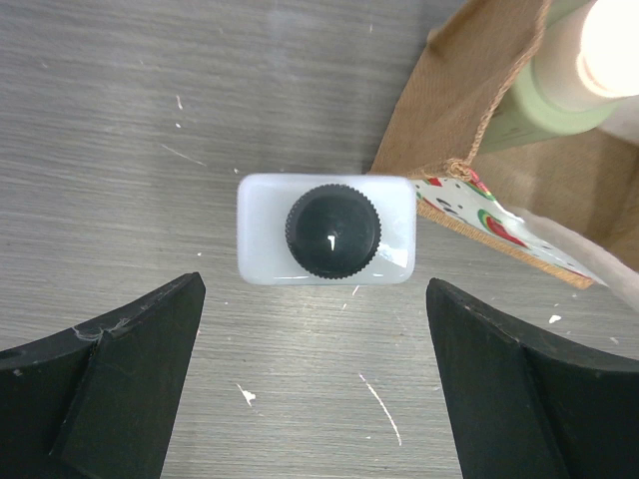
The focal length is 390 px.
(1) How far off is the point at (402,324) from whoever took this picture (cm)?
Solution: 33.9 cm
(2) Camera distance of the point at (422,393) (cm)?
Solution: 34.7 cm
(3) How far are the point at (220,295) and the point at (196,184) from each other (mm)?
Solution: 93 mm
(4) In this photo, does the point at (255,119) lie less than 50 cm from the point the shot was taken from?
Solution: Yes
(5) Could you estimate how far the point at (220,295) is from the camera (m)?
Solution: 0.322 m
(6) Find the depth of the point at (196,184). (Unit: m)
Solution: 0.311 m
